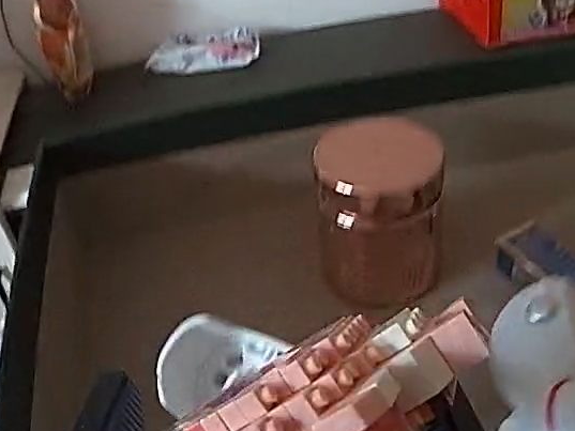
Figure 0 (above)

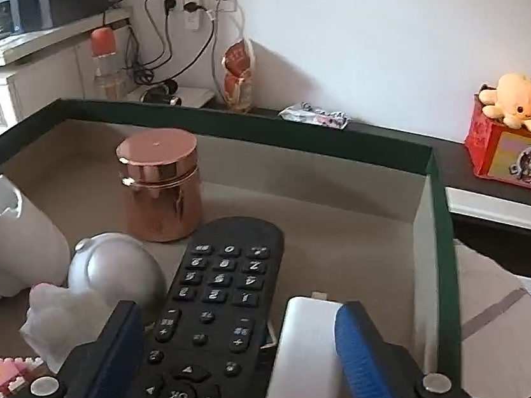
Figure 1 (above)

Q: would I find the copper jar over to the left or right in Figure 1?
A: Left
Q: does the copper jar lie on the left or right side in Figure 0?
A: Right
